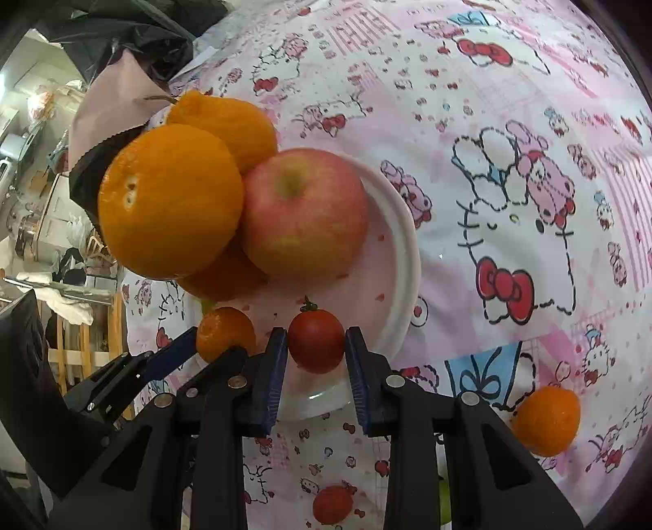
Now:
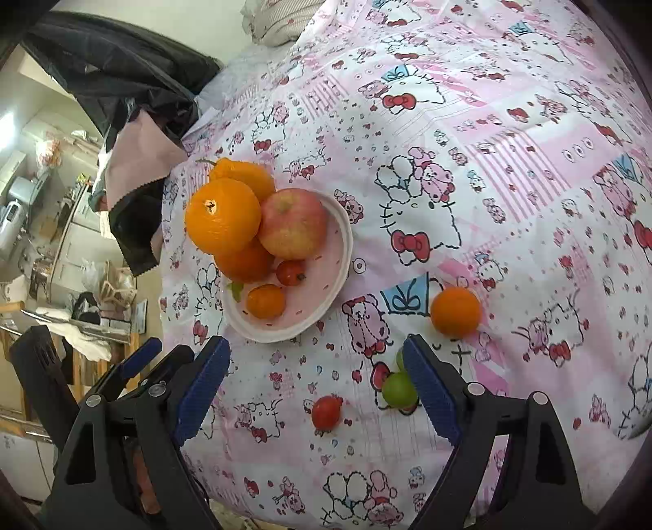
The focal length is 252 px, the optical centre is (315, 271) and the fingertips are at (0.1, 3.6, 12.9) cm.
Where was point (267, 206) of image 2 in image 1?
[258, 181]
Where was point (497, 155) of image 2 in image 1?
[626, 180]
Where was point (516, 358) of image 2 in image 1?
[579, 467]
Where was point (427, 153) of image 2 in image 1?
[536, 139]
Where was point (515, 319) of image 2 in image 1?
[597, 425]
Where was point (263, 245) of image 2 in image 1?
[245, 255]
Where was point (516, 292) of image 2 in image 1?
[611, 392]
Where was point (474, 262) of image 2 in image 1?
[584, 341]
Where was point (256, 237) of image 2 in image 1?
[235, 240]
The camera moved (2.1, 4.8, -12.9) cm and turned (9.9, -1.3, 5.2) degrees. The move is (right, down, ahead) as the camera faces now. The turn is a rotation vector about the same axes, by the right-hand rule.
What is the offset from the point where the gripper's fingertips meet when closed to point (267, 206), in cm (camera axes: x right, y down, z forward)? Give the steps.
Same point in image 1: (258, 181)
Lens distortion: small
Without the rotation = (258, 181) rotated by (-9.9, 1.3, -5.2) degrees = (261, 233)
Parallax in y = 233 - 206 = 27 px
Pixels from centre = 233 - 271 = -38 px
Depth = (focal length × move down - pixels from centre × move ahead) / parallax = (252 × 4.8 - (-38) × (-12.9)) / 27 = (1209.6 - 490.2) / 27 = 719.4 / 27 = 26.6 cm
Right of the camera ≈ -5.4 cm
Down from the camera ≈ -7.1 cm
Offset = (right, down, depth) - fingertips = (-5.4, -7.1, 26.6) - (0.1, 3.6, 12.9) = (-5.5, -10.7, 13.7) cm
Between the fingers? no
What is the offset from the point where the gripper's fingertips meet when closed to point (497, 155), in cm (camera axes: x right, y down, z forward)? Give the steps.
Same point in image 1: (626, 180)
Lens distortion: too large to triangulate
Depth ≈ 19.2 cm
Right of the camera ≈ 19.1 cm
Down from the camera ≈ -12.1 cm
Offset = (right, down, depth) - fingertips = (19.1, -12.1, 19.2) - (0.1, 3.6, 12.9) = (19.0, -15.7, 6.3) cm
Between the fingers? no
